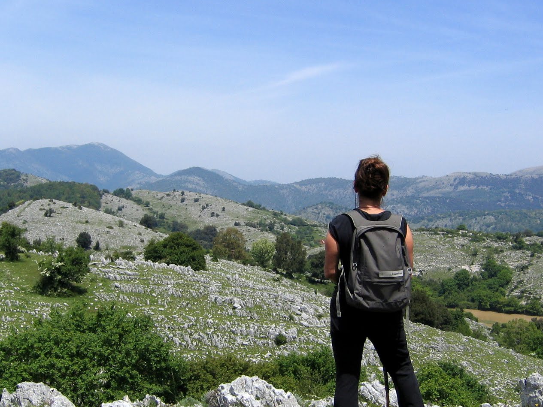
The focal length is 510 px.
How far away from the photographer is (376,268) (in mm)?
6004

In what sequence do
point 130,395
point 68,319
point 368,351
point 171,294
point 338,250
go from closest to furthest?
point 338,250 < point 130,395 < point 68,319 < point 368,351 < point 171,294

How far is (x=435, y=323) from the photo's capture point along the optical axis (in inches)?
2908

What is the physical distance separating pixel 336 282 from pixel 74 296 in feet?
143

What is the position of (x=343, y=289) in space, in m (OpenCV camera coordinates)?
(0.87, 1.07, 6.24)

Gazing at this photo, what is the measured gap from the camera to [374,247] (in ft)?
19.9

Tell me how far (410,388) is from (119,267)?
2069 inches

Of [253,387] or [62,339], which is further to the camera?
[62,339]

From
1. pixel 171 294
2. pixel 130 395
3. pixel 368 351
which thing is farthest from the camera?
pixel 171 294

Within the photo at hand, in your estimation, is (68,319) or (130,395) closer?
(130,395)

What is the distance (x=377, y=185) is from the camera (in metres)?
6.41

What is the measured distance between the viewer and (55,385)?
17270 mm

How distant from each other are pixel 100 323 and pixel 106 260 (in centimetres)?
4228

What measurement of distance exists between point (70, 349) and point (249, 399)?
32.5 ft

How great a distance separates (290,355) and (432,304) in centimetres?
5437

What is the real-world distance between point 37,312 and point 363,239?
40.0 m

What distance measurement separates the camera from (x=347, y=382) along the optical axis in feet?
21.4

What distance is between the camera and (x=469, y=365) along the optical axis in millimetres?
44395

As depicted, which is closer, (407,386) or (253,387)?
(407,386)

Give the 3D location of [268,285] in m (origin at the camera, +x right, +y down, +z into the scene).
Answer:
(-0.35, 10.42, 63.33)

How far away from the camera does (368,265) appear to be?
600 cm

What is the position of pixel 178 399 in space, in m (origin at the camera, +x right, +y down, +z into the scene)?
(-3.67, 7.76, 19.79)

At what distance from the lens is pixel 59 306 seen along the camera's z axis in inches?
1623
